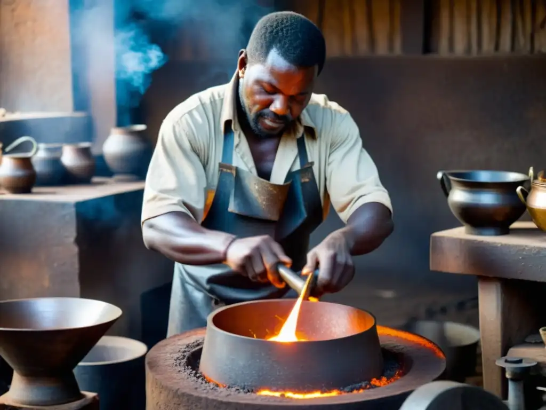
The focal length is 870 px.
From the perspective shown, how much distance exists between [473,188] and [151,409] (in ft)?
6.47

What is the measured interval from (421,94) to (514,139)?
0.83 m

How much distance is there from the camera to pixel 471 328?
562 cm

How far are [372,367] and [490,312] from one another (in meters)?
1.47

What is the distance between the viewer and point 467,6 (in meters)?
6.57

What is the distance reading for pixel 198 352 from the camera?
311 centimetres

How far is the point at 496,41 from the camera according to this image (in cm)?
664

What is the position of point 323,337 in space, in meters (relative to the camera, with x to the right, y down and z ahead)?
(0.18, 0.46, 3.06)

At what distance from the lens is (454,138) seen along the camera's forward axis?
7008mm

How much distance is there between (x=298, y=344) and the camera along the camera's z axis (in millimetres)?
2627

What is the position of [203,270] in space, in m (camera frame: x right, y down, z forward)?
(-0.30, 0.28, 3.72)

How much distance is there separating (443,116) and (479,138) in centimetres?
34

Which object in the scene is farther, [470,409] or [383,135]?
[383,135]

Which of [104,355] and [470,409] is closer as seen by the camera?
[470,409]

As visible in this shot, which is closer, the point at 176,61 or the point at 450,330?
the point at 450,330

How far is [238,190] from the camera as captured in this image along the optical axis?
3.59 metres

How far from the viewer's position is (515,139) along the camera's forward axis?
6770mm

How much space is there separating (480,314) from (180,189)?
162 centimetres

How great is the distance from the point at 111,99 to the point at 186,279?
10.4 ft

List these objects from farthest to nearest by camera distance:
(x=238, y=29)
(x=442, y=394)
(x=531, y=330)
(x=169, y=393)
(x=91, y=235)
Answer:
(x=238, y=29) > (x=91, y=235) > (x=531, y=330) > (x=169, y=393) > (x=442, y=394)

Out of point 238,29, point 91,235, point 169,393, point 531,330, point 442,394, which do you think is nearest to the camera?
point 442,394

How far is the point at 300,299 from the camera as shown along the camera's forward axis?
290 cm

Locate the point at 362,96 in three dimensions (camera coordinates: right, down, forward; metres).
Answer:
(0.75, -0.90, 7.23)
